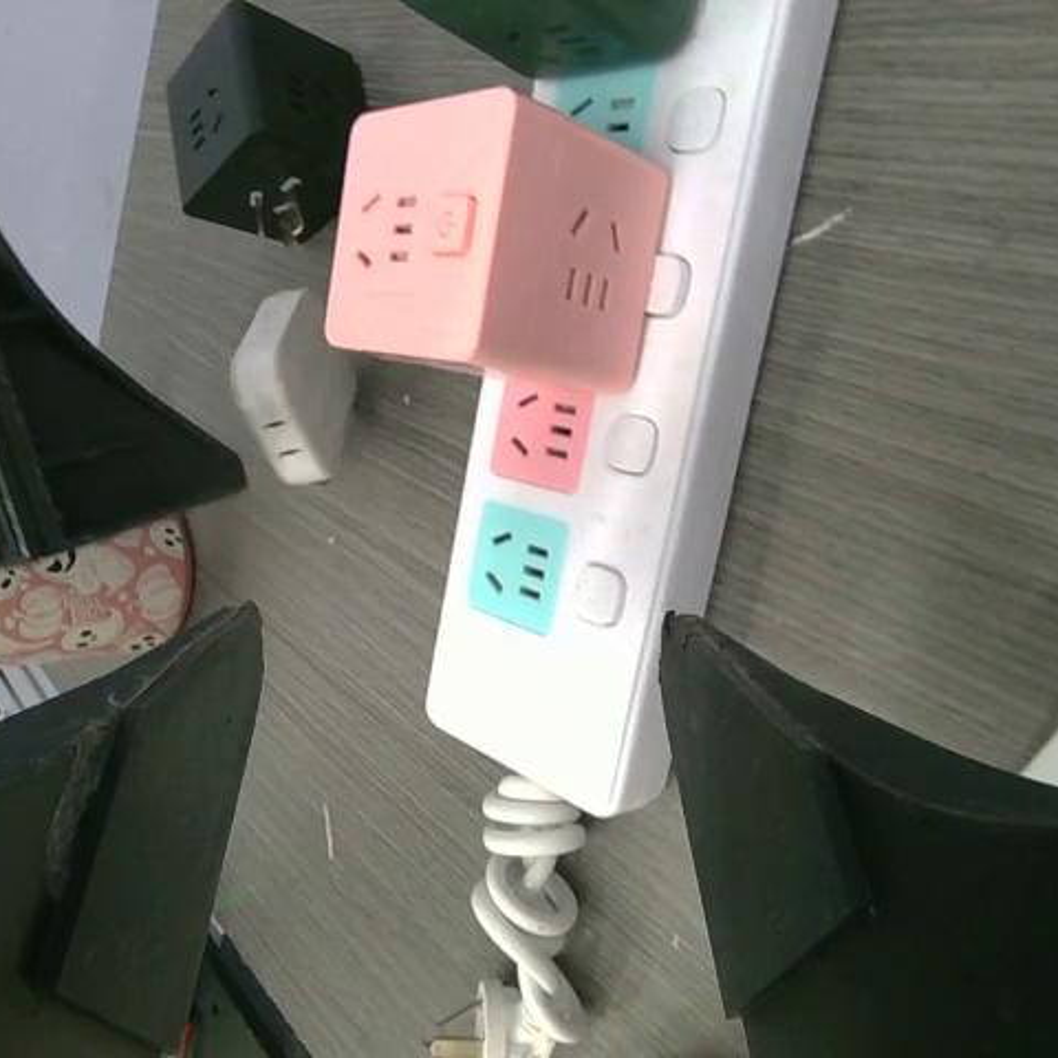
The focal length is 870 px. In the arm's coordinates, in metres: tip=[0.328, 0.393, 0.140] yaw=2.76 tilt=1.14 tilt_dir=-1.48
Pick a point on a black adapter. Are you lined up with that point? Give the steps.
Black adapter: pixel (263, 98)
Where the gripper would land, going straight down: (769, 619)
Gap right in the picture: about -0.159 m
Gap up in the picture: about 0.185 m
Picture right, in the arm's axes = (cos(yaw), sin(yaw)) = (cos(2.76), sin(2.76)) = (-0.928, 0.372)
Picture up, in the arm's axes = (-sin(yaw), cos(yaw)) = (-0.372, -0.928)
Move = gap right * picture right + gap up * picture up = -0.159 * (-0.928, 0.372) + 0.185 * (-0.372, -0.928) = (0.079, -0.231) m
New position = tip + move = (0.328, 0.393) + (0.079, -0.231) = (0.407, 0.162) m
Length of the move = sqrt(0.079^2 + (-0.231)^2) = 0.244 m
Lined up (within 0.02 m)? 0.244 >= 0.02, so no
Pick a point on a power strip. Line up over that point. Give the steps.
Power strip: pixel (596, 497)
Where the gripper would land, going straight down: (769, 619)
Gap right in the picture: about -0.035 m
Gap up in the picture: about 0.032 m
Picture right, in the arm's axes = (cos(yaw), sin(yaw)) = (cos(2.76), sin(2.76)) = (-0.928, 0.372)
Picture up, in the arm's axes = (-sin(yaw), cos(yaw)) = (-0.372, -0.928)
Move = gap right * picture right + gap up * picture up = -0.035 * (-0.928, 0.372) + 0.032 * (-0.372, -0.928) = (0.021, -0.043) m
New position = tip + move = (0.328, 0.393) + (0.021, -0.043) = (0.349, 0.350) m
Length of the move = sqrt(0.021^2 + (-0.043)^2) = 0.048 m
Lined up already (within 0.02 m)? 0.048 >= 0.02, so no
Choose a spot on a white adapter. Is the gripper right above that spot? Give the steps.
White adapter: pixel (294, 384)
Where the gripper would land, going straight down: (769, 619)
Gap right in the picture: about -0.152 m
Gap up in the picture: about 0.079 m
Picture right, in the arm's axes = (cos(yaw), sin(yaw)) = (cos(2.76), sin(2.76)) = (-0.928, 0.372)
Picture up, in the arm's axes = (-sin(yaw), cos(yaw)) = (-0.372, -0.928)
Move = gap right * picture right + gap up * picture up = -0.152 * (-0.928, 0.372) + 0.079 * (-0.372, -0.928) = (0.112, -0.130) m
New position = tip + move = (0.328, 0.393) + (0.112, -0.130) = (0.440, 0.263) m
Length of the move = sqrt(0.112^2 + (-0.130)^2) = 0.172 m
Lined up (within 0.02 m)? 0.172 >= 0.02, so no
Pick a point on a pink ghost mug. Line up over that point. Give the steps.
Pink ghost mug: pixel (111, 596)
Where the gripper would land, going straight down: (769, 619)
Gap right in the picture: about -0.307 m
Gap up in the picture: about 0.002 m
Picture right, in the arm's axes = (cos(yaw), sin(yaw)) = (cos(2.76), sin(2.76)) = (-0.928, 0.372)
Picture up, in the arm's axes = (-sin(yaw), cos(yaw)) = (-0.372, -0.928)
Move = gap right * picture right + gap up * picture up = -0.307 * (-0.928, 0.372) + 0.002 * (-0.372, -0.928) = (0.284, -0.116) m
New position = tip + move = (0.328, 0.393) + (0.284, -0.116) = (0.612, 0.277) m
Length of the move = sqrt(0.284^2 + (-0.116)^2) = 0.307 m
Lined up already (within 0.02 m)? 0.307 >= 0.02, so no
